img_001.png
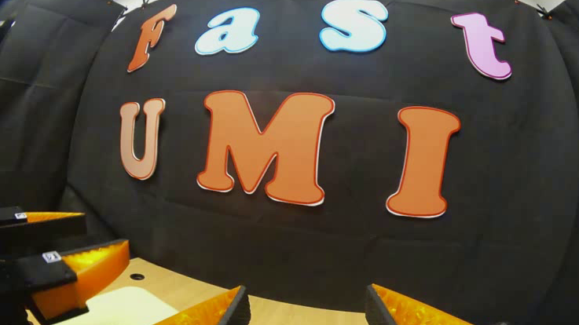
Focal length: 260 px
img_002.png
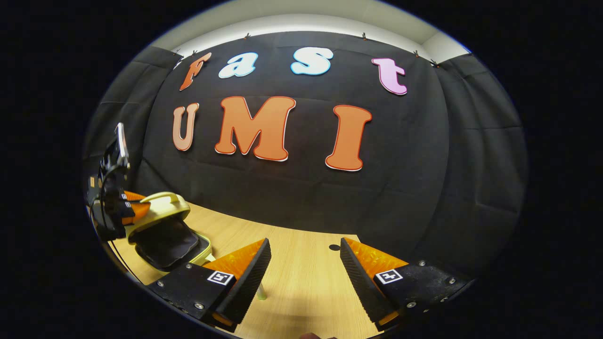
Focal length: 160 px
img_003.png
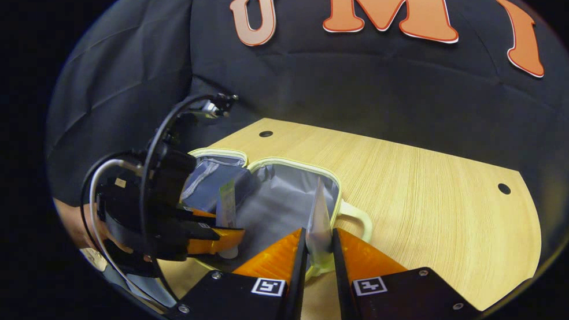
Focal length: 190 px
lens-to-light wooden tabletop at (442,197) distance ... 31.7 cm.
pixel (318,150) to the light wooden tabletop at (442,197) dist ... 38.0 cm.
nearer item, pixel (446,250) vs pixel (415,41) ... Pixel (446,250).
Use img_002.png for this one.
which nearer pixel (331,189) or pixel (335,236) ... Pixel (331,189).
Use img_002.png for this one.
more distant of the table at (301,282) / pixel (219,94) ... Pixel (219,94).
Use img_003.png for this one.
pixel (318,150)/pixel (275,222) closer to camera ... Pixel (275,222).
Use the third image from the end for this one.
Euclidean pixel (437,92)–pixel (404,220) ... 33.5 cm.
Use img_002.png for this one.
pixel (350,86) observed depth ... 45.1 cm.
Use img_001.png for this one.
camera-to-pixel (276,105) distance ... 58.9 cm.
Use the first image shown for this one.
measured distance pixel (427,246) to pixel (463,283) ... 17.4 cm.
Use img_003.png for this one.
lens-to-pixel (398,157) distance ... 47.8 cm.
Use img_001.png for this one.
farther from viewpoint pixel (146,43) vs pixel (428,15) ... Pixel (146,43).
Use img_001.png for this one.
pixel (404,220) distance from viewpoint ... 52.2 cm.
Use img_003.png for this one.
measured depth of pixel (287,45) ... 51.9 cm.
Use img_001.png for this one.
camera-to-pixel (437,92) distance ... 48.7 cm.
